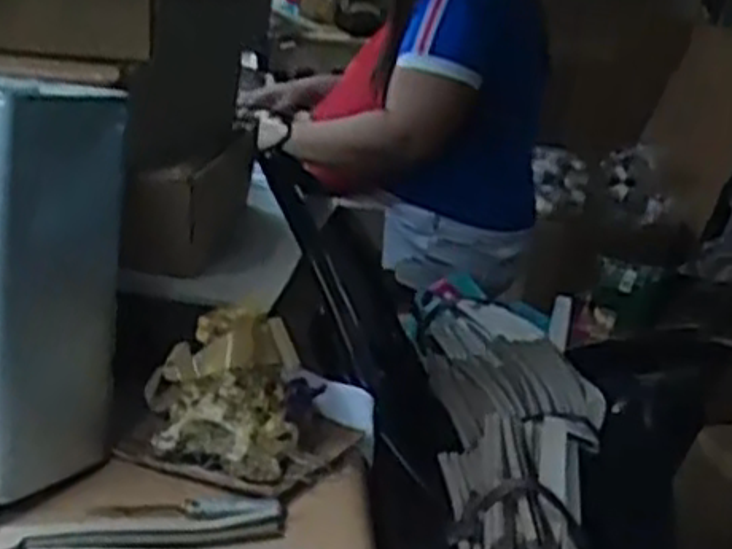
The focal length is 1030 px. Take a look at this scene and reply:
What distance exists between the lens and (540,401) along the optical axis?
31.62 inches

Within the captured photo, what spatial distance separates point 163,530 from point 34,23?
0.330 metres

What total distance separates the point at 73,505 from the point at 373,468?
0.207 metres

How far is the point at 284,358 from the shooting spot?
0.634 m

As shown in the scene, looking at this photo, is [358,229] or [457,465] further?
[358,229]

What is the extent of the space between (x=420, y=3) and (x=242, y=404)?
108.7 centimetres

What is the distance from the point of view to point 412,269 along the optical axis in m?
1.734

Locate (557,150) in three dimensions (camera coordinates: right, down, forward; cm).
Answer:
(50.8, -33.1, 279.5)

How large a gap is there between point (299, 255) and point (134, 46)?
0.200 metres

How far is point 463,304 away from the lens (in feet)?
3.084

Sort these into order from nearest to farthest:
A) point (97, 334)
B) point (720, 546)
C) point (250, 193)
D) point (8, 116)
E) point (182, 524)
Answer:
1. point (8, 116)
2. point (182, 524)
3. point (97, 334)
4. point (250, 193)
5. point (720, 546)

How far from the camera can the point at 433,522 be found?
2.161 ft

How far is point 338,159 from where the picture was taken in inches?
68.44

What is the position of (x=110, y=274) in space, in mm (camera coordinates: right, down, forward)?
(-156, 0, 619)

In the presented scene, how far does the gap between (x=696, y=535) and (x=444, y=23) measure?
97.4cm

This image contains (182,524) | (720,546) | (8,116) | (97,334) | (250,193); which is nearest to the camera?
(8,116)

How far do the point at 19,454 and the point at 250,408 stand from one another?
138 mm

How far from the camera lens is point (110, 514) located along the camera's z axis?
56.9cm

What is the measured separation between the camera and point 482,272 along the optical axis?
1.864 m

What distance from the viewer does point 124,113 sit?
1.903 feet

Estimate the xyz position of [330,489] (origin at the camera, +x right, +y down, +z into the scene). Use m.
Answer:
(-0.022, 0.130, 0.626)

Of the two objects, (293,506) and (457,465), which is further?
(457,465)
